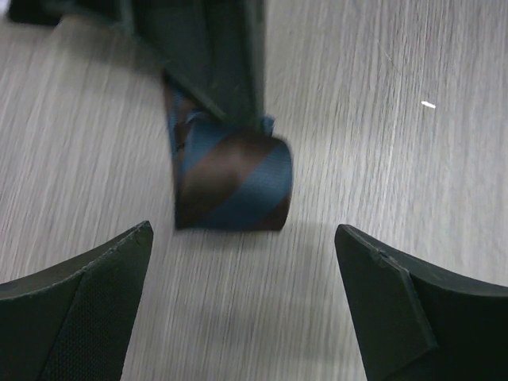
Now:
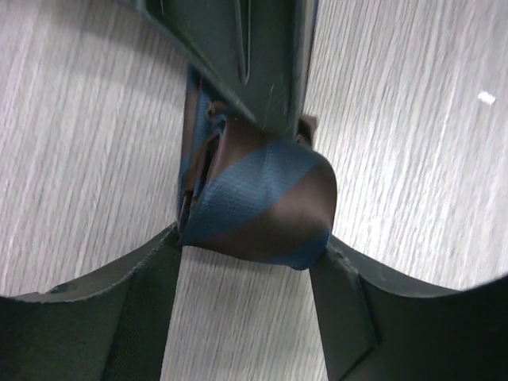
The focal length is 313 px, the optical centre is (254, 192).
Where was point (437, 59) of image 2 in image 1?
[380, 77]
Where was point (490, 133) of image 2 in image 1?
[436, 134]
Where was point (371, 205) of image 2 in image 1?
[335, 207]
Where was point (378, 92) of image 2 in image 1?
[331, 109]
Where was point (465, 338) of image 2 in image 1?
on the gripper
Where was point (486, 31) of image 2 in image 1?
[420, 50]
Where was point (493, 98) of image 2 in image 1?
[434, 104]
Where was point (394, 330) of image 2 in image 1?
on the gripper
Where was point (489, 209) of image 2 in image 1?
[445, 201]
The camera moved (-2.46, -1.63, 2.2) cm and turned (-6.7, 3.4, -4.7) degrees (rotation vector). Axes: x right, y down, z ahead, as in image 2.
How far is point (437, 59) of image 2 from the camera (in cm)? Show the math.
Same point in image 1: (380, 77)
Lens distortion: small
Corrected for the turn = (380, 77) rotated by (6.7, -3.4, 4.7) degrees = (375, 47)
Shift in x = 375 - 437 = -62 px
Pixels from centre = 375 - 254 = 121 px
Depth = (focal length * move right - pixels from centre * move ahead) / shift = (313 * (-2.46) - 121 * 2.2) / (-62) = (-769.98 - 266.2) / (-62) = -1036.18 / (-62) = 16.7 cm
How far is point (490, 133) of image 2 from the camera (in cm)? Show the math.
Same point in image 1: (436, 134)
Lens distortion: small
Corrected for the turn = (436, 134) rotated by (6.7, -3.4, 4.7) degrees = (422, 112)
Shift in x = 422 - 490 = -68 px
Pixels from centre = 422 - 254 = 168 px
Depth = (focal length * move right - pixels from centre * move ahead) / shift = (313 * (-2.46) - 168 * 2.2) / (-68) = (-769.98 - 369.6) / (-68) = -1139.58 / (-68) = 16.8 cm
